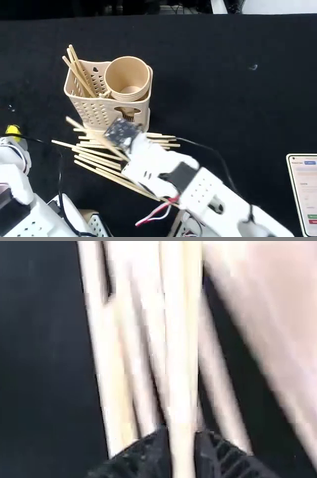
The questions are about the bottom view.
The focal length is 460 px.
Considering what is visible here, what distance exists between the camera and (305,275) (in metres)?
0.190

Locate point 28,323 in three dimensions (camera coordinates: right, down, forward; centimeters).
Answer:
(-5.4, -1.5, 20.1)

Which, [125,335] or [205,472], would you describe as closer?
[205,472]

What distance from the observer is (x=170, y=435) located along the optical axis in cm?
13.1

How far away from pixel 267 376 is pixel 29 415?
0.325ft

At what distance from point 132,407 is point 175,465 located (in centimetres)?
6.6

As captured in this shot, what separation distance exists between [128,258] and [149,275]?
0.012m

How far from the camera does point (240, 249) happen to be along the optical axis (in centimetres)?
19.4

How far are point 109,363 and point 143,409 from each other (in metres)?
0.024

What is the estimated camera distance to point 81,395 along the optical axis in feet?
0.637

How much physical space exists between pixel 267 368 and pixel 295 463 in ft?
0.132

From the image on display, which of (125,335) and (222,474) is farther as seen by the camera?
(125,335)

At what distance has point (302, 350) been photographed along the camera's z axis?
0.186 metres

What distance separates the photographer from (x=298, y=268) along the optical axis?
190 mm

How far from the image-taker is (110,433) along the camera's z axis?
0.623 ft

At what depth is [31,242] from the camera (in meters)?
0.205

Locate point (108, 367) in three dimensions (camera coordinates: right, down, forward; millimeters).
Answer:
(-20, 3, 194)

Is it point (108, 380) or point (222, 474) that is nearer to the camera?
point (222, 474)

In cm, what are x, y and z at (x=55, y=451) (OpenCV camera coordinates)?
(-4.1, 3.7, 19.2)

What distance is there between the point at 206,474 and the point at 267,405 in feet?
0.237

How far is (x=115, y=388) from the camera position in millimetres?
193
